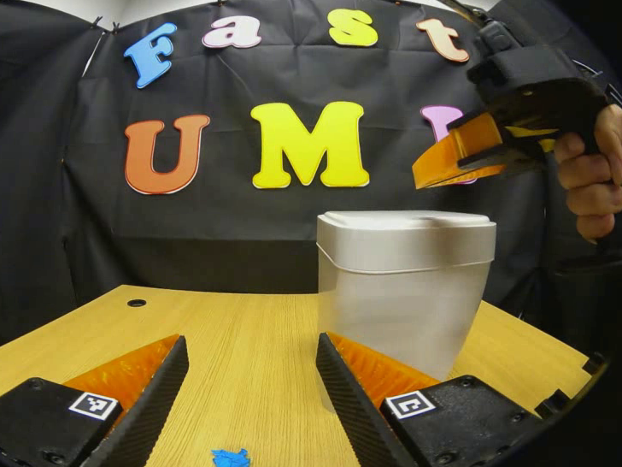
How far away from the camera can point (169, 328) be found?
18.69 inches

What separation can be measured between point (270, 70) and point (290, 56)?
10.0 cm

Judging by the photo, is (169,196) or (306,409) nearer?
(306,409)

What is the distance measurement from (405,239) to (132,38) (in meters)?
1.219

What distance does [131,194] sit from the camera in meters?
0.680

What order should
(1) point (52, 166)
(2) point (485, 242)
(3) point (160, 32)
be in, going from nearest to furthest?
(2) point (485, 242), (1) point (52, 166), (3) point (160, 32)

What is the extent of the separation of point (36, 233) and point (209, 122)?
2.258 ft

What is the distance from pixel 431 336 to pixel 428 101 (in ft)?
2.702

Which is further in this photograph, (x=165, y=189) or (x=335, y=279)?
(x=165, y=189)

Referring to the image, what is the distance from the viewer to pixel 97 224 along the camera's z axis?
666mm

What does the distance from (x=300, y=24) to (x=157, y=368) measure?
1132mm

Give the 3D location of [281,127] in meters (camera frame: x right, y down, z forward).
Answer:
(-0.075, -0.346, 0.735)

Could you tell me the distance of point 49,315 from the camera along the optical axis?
53.7 cm

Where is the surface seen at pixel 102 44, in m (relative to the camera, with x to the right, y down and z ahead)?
(-0.790, -0.892, 0.590)

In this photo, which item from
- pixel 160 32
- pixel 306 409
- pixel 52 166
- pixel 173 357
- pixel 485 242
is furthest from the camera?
pixel 160 32

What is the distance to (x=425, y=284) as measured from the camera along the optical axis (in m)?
0.227

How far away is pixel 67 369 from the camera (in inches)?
9.69

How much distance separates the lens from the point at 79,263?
2.142ft

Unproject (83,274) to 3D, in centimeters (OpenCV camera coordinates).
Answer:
(-73.7, 16.7, 66.0)

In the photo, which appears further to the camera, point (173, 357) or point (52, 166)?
point (52, 166)

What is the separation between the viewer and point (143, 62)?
650 mm

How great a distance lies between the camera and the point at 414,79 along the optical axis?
749mm

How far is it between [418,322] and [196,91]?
0.888 meters
